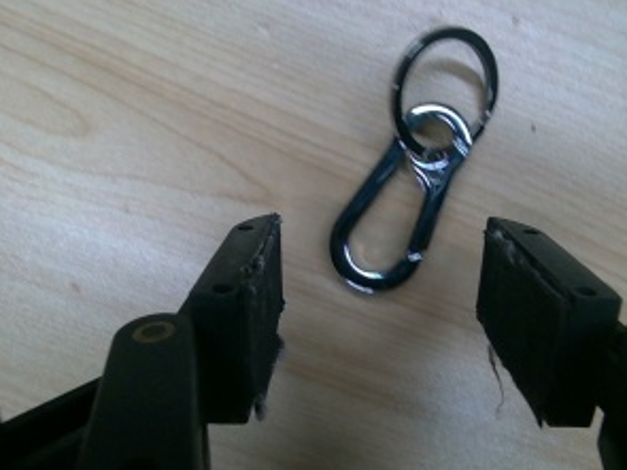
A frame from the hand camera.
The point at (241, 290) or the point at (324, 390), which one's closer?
the point at (241, 290)
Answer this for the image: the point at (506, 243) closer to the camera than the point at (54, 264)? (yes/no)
yes
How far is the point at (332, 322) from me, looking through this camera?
about 121 millimetres
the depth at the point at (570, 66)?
about 111 millimetres
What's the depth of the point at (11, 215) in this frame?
about 123 millimetres
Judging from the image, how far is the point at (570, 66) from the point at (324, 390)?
about 104 millimetres
